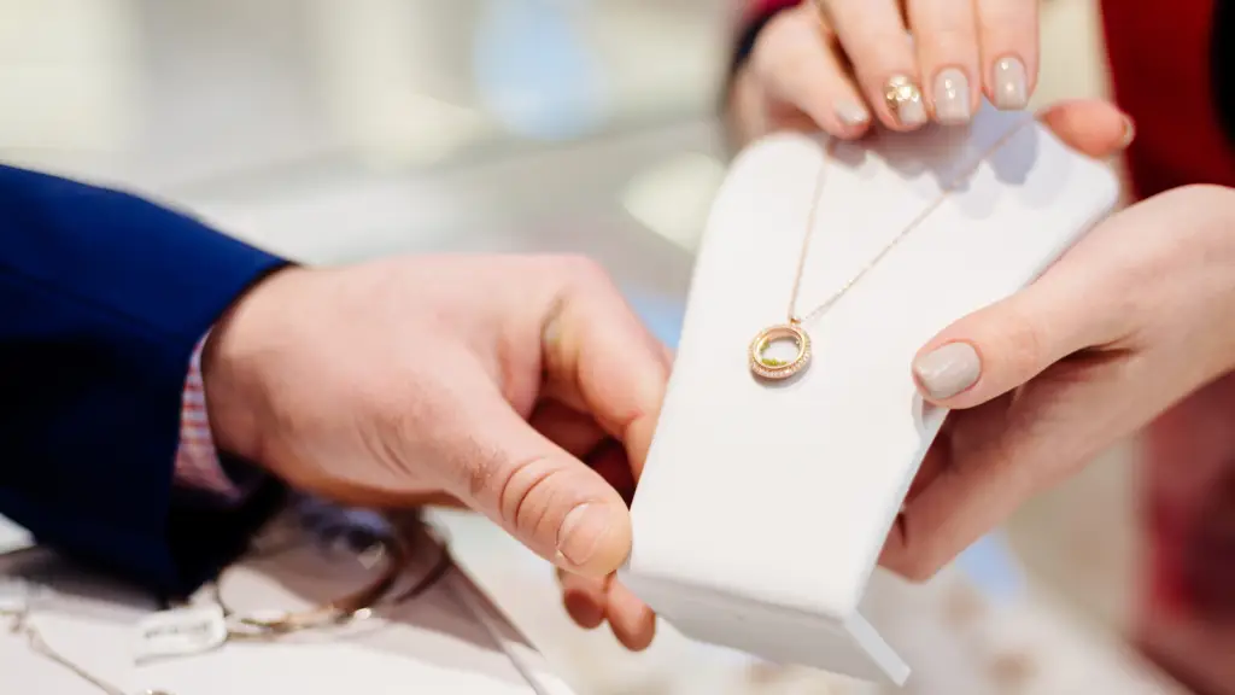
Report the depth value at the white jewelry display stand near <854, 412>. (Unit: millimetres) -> Its depth is about 439 mm.
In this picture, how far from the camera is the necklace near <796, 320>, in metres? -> It's about 0.461 m away.
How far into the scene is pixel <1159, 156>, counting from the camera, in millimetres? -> Somewhere near 682 mm.
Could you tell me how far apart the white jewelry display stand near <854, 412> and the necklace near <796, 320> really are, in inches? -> Approximately 1.3 in.
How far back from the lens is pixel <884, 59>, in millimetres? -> It's roughly 500 mm from the lens.
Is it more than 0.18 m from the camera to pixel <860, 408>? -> yes
